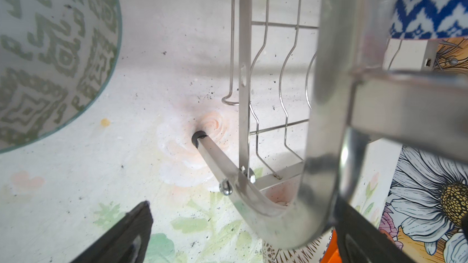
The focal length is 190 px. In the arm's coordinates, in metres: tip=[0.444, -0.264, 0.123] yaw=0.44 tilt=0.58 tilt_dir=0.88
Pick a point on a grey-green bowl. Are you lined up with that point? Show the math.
Grey-green bowl: at (42, 47)
Going straight down, the gripper lands at: (186, 139)
Offset right in the picture ~ -0.085 m
Offset up in the picture ~ 0.078 m
Picture right, in the arm's axes = (cos(yaw), sin(yaw)) = (cos(0.44), sin(0.44)) = (0.905, 0.426)
Picture up, in the arm's axes = (-sin(yaw), cos(yaw)) = (-0.426, 0.905)
Move = offset right * picture right + offset up * picture up = -0.085 * (0.905, 0.426) + 0.078 * (-0.426, 0.905) = (-0.110, 0.034) m
Goal = tip + move = (0.444, -0.264) + (-0.110, 0.034) = (0.334, -0.230) m
Length of the move = sqrt((-0.110)**2 + 0.034**2) = 0.115 m
Lined up (within 0.02 m)? 0.115 >= 0.02, so no
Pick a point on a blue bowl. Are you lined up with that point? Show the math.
Blue bowl: at (459, 4)
Going straight down, the gripper lands at: (186, 139)
Offset right in the picture ~ 0.141 m
Offset up in the picture ~ 0.103 m
Picture right, in the arm's axes = (cos(yaw), sin(yaw)) = (cos(0.44), sin(0.44)) = (0.905, 0.426)
Picture up, in the arm's axes = (-sin(yaw), cos(yaw)) = (-0.426, 0.905)
Move = offset right * picture right + offset up * picture up = 0.141 * (0.905, 0.426) + 0.103 * (-0.426, 0.905) = (0.084, 0.153) m
Goal = tip + move = (0.444, -0.264) + (0.084, 0.153) = (0.528, -0.111) m
Length of the move = sqrt(0.084**2 + 0.153**2) = 0.175 m
Lined up (within 0.02 m)? 0.175 >= 0.02, so no
